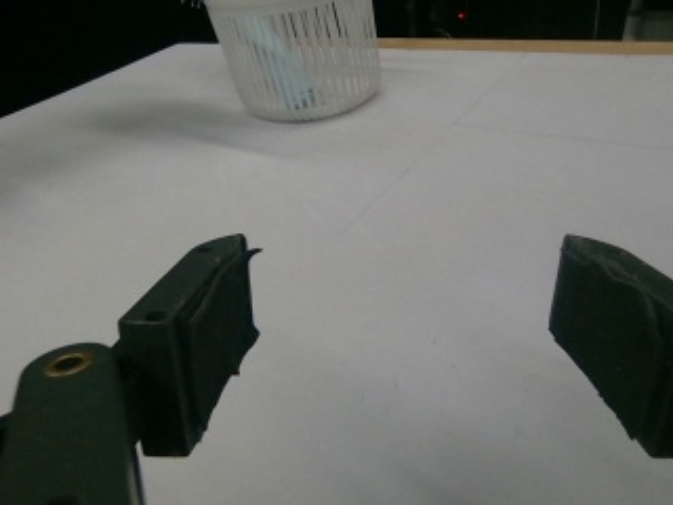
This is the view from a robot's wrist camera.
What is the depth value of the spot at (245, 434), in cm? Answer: About 16.0cm from the camera.
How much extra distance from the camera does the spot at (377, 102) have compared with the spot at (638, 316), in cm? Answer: The spot at (377, 102) sits 29.2cm further back.
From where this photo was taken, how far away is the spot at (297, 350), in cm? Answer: It's roughly 18.4cm from the lens.
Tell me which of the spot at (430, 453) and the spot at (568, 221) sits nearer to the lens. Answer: The spot at (430, 453) is the nearer one.
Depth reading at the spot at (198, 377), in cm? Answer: Around 7.2cm.
